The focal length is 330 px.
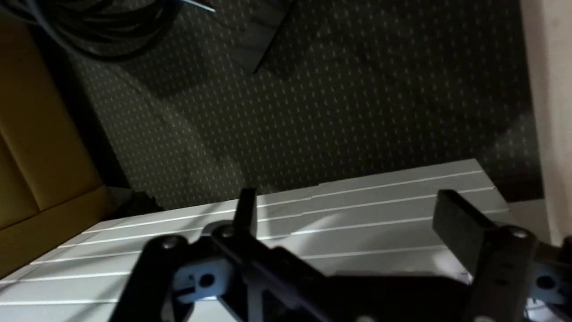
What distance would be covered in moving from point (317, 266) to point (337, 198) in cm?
21.3

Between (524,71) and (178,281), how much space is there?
0.823 meters

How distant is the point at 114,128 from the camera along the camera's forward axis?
111.3cm

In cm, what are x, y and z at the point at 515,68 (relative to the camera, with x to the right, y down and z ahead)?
(48.0, -19.7, 69.0)

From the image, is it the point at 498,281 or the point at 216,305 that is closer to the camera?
the point at 498,281

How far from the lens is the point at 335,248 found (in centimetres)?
45.8

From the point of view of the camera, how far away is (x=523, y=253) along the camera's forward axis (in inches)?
4.04

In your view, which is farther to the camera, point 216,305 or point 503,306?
point 216,305

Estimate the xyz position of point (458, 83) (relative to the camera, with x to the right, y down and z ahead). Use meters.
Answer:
(0.383, -0.177, 0.734)

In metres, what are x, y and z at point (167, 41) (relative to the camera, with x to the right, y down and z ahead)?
(-0.344, -0.348, 0.943)

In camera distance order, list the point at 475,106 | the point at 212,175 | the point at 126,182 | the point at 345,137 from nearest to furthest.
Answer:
the point at 475,106, the point at 345,137, the point at 212,175, the point at 126,182

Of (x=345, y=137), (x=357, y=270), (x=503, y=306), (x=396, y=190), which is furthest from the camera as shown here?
(x=345, y=137)

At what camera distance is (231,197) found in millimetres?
1044

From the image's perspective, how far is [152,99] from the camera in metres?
1.026

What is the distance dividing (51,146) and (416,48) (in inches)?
40.78

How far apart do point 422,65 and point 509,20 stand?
0.178m

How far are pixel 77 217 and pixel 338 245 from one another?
888 mm

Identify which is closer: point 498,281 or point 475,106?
point 498,281

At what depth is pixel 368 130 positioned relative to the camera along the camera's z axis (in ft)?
2.742

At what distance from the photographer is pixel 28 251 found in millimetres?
859

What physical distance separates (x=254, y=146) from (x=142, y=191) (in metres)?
0.488

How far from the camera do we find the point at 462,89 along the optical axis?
735 mm

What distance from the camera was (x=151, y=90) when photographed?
3.328 ft
